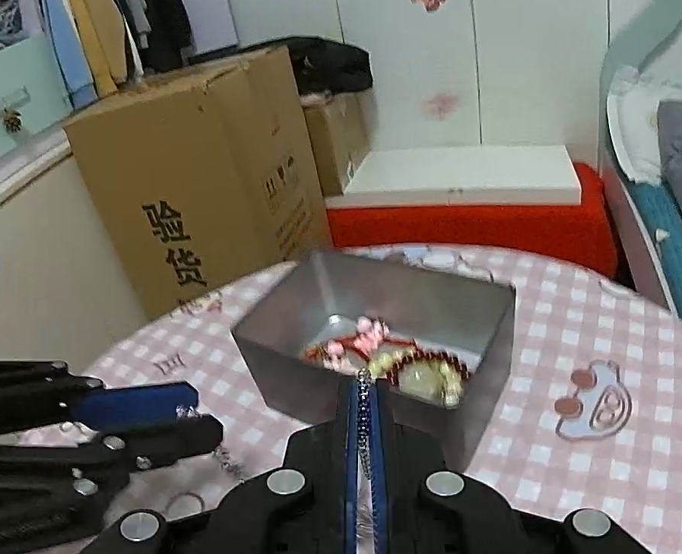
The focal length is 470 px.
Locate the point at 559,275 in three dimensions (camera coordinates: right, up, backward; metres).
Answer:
(0.173, 0.001, -0.346)

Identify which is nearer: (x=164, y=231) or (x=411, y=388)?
(x=411, y=388)

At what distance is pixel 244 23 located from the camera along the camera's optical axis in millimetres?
1325

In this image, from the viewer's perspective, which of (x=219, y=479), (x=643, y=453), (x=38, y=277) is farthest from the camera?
(x=38, y=277)

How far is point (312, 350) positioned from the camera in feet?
1.094

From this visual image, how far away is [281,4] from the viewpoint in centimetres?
126.1

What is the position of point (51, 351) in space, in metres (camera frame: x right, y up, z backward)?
(-0.657, -0.168, -0.911)

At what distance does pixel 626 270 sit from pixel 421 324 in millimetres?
1105

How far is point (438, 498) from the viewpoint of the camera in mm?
75

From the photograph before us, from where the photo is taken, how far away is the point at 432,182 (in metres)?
1.222

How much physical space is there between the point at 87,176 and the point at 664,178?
1.344 metres

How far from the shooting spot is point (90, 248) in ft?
3.339

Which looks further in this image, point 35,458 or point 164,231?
point 164,231

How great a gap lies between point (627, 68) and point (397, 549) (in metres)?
1.406

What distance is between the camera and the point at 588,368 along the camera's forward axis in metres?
0.271

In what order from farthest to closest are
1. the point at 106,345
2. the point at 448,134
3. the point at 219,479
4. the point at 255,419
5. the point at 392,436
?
the point at 448,134 > the point at 106,345 > the point at 255,419 > the point at 219,479 > the point at 392,436

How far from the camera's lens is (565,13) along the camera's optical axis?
105.1 centimetres

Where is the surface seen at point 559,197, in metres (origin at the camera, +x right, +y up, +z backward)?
(0.548, 0.201, -1.084)

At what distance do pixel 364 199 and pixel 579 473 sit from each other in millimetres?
1080

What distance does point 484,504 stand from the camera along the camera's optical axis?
72mm

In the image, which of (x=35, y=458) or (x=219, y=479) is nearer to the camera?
(x=35, y=458)

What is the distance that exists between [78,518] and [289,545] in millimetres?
82

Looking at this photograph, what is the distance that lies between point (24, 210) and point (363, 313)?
869 mm
